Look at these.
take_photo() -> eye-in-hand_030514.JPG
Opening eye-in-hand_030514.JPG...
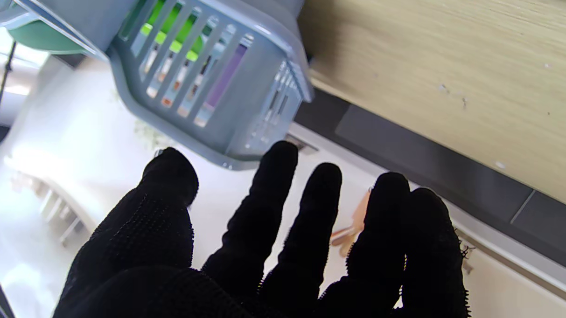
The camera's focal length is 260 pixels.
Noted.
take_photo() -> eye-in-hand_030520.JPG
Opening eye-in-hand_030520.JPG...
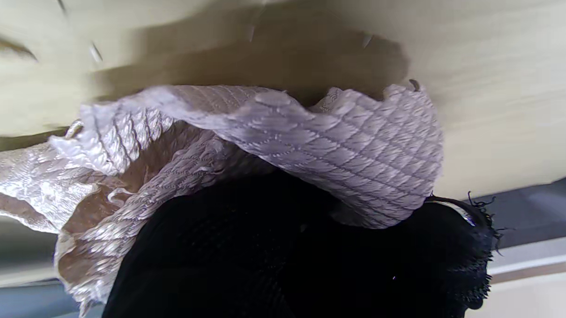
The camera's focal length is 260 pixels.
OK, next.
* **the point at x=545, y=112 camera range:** 0.135m
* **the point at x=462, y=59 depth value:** 0.082m
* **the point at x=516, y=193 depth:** 0.445m
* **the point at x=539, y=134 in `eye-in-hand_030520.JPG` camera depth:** 0.170m
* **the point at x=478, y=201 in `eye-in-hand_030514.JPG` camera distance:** 0.486m
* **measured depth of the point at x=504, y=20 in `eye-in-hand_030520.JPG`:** 0.070m
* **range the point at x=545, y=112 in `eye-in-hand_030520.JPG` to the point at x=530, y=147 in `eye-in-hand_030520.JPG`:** 0.082m
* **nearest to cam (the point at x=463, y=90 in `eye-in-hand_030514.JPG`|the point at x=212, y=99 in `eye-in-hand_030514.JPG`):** the point at x=212, y=99 in `eye-in-hand_030514.JPG`
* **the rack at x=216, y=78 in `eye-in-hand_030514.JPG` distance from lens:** 0.246m
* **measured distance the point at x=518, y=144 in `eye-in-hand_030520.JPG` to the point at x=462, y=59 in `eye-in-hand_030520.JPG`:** 0.152m
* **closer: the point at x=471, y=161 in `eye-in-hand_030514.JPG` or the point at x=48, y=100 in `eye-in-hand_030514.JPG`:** the point at x=471, y=161 in `eye-in-hand_030514.JPG`
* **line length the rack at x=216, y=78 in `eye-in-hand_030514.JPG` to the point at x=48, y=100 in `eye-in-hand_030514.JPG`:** 1.062m
